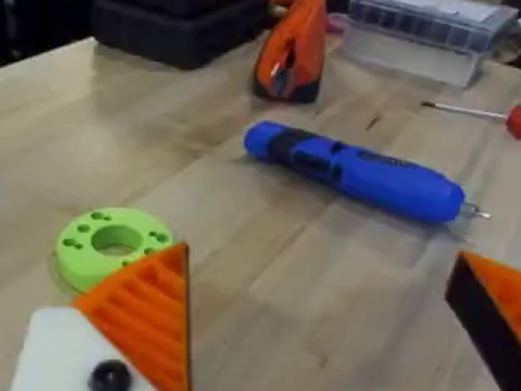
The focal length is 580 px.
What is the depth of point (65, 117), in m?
0.625
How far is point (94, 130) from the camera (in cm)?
60.6
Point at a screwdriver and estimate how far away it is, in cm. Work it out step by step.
Position in the image: (384, 181)
Edges: (244, 135), (489, 216)
Span in the image = sqrt((489 - 244)**2 + (216 - 135)**2) = 258 px
Actual span ~ 23.6 cm
Depth = focal length * actual span / span in the image = 580 * 23.6 / 258 = 53.1 cm
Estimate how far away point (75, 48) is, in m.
0.791
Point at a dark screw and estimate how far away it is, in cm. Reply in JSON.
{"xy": [113, 375], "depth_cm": 13.0}
